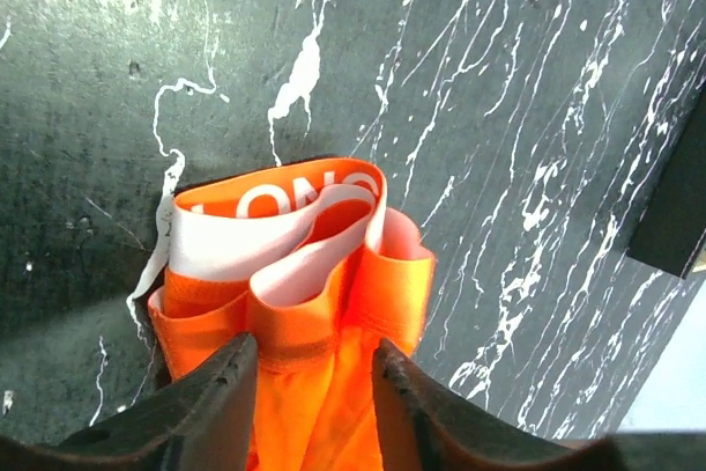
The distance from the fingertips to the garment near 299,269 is 0.022 m.
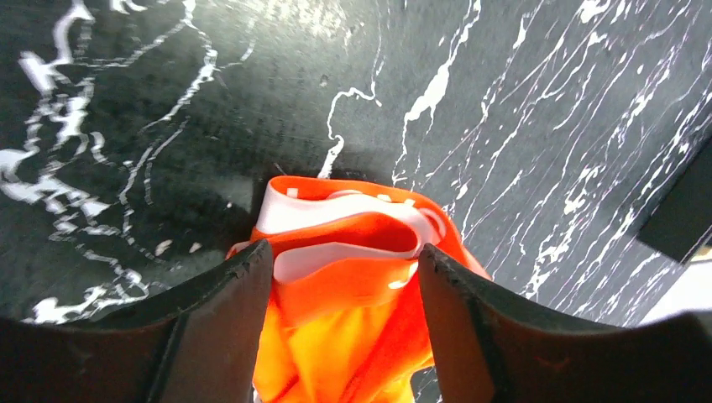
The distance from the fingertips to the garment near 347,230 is 0.007 m.
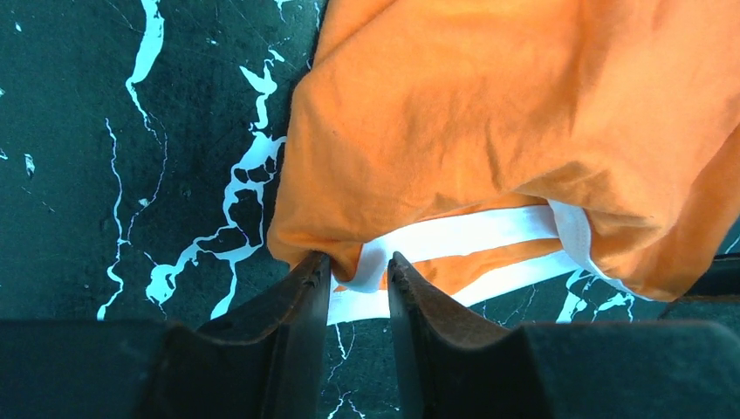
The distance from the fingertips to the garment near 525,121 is 0.077 m.
